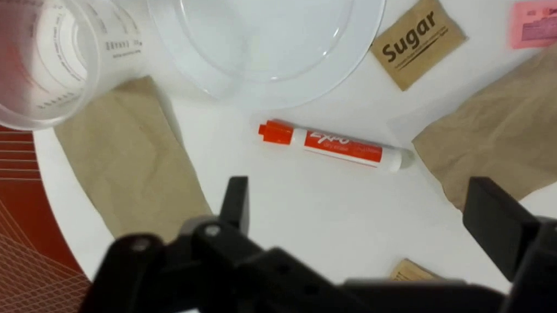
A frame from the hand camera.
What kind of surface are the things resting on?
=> They are resting on a white tabletop with a curved edge.
Which object has the greater depth, pixel (x=398, y=186) or the sugar packet at (x=418, y=39)?
=> Pixel (x=398, y=186), I'd say.
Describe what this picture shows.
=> A black gripper is over a white table holding a red-and-white Expo marker, a clear plastic cup, a clear round dish, brown napkins, a brown sugar packet and a pink packet.
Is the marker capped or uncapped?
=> The marker is capped.
Tell me by how much the red-and-white marker at (x=343, y=149) is farther from the camera than pixel (x=108, y=69).
=> 0.07m farther.
